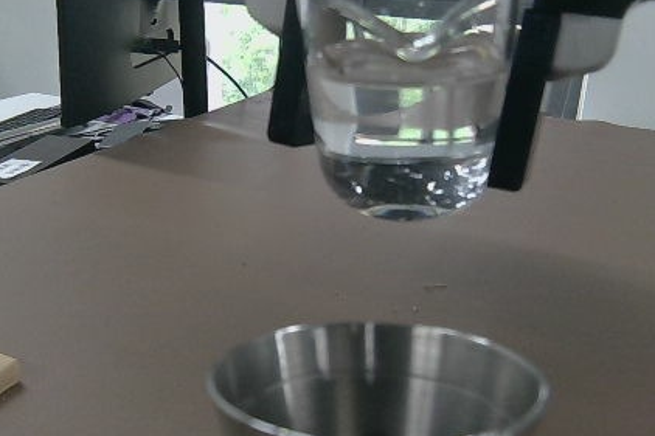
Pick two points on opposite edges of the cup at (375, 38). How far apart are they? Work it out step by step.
Actual size ≈ 4.3 cm
Opposite edges: (299, 21), (508, 68)
Apparent size = √((508 − 299)² + (68 − 21)²) = 214 px
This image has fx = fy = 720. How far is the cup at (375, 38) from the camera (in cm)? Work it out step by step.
Distance = focal length × actual size / apparent size = 720 × 4.3 / 214 = 14.5 cm
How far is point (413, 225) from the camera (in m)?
0.754
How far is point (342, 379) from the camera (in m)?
0.173
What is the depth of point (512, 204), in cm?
82.6
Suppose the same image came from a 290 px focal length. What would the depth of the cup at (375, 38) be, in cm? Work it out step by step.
Distance = focal length × actual size / apparent size = 290 × 4.3 / 214 = 5.8 cm
